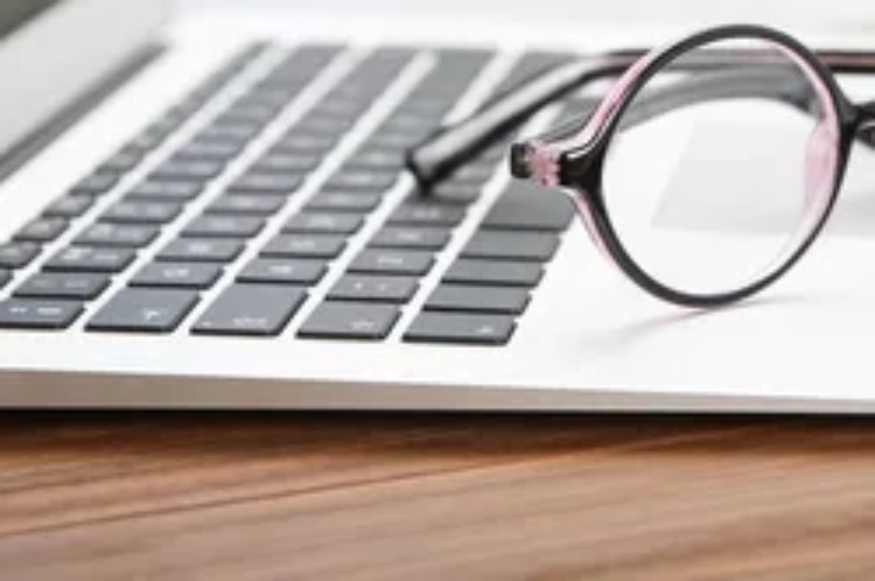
What's the 3D distance the eyeglass frame located at (x=855, y=124) to the round eyeglass lens located at (x=722, y=166)? Answer in centimeters.
Answer: 5.7 centimetres
Under 52 centimetres from the camera, the eyeglass frame?
Answer: no
How far apart, point to point, are the eyeglasses located at (x=789, y=138) and the laptop keyboard located at (x=285, y=215)? Answer in centimeters.
Answer: 11.7 centimetres
Compare the depth of the round eyeglass lens located at (x=722, y=166) and the point at (x=719, y=358); which is closer to the camera?
Answer: the point at (x=719, y=358)
How far does the point at (x=40, y=344) lie from the point of view of this shot? Answer in centimeters.
Answer: 63.5 centimetres
